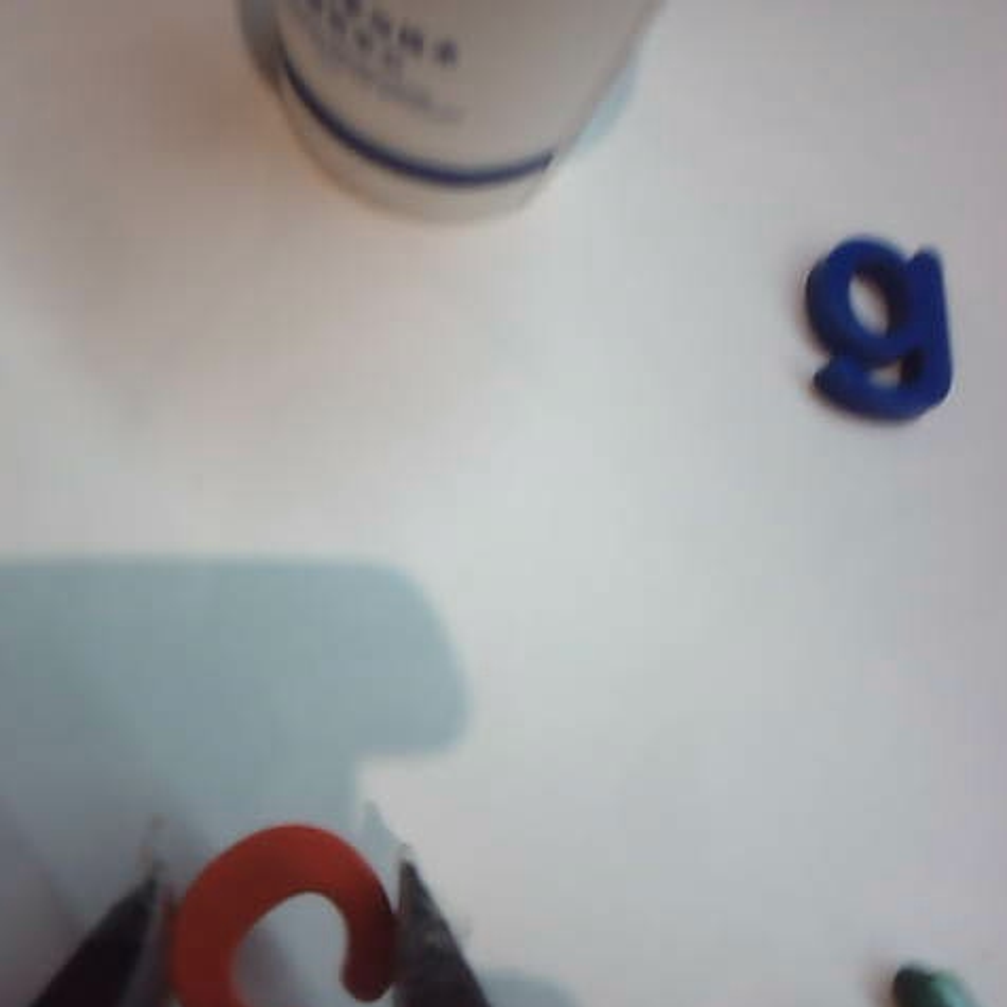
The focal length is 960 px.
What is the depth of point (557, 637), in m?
0.14
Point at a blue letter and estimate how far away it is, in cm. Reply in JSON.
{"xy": [883, 322], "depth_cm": 16.7}
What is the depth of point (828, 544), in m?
0.15
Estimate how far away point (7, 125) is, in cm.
15.5
